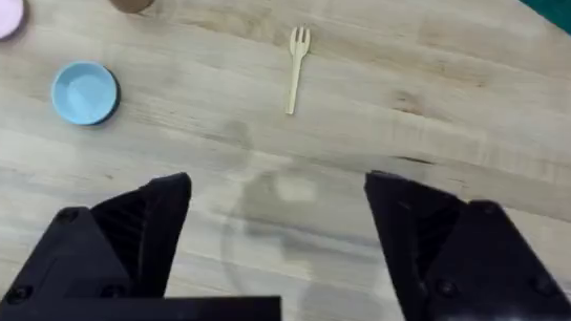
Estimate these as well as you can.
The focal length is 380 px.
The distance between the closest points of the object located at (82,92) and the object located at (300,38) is 209 mm.
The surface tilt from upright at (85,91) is 90 degrees.
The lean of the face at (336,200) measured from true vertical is 90 degrees.
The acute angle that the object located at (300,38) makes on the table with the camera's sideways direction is 86 degrees.
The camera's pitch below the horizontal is 86 degrees.
